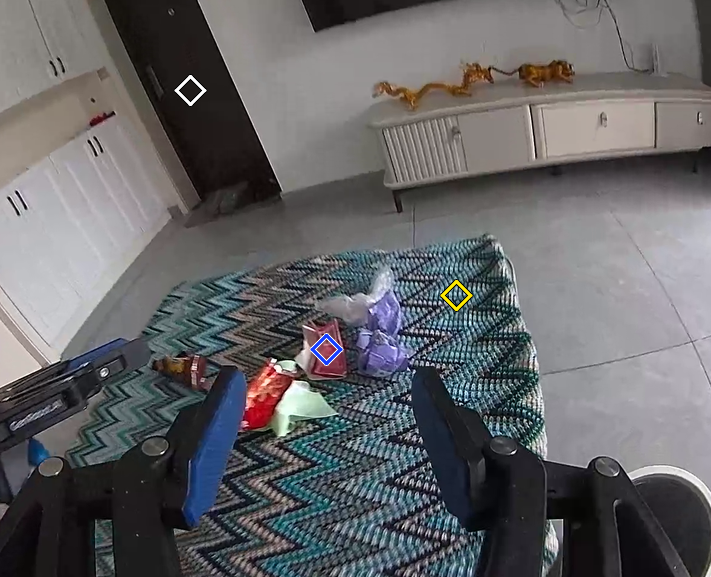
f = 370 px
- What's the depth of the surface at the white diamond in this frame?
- 2.08 metres
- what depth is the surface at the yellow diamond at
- 0.41 metres
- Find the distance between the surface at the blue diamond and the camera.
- 0.38 metres
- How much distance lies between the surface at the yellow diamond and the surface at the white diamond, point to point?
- 2.47 metres
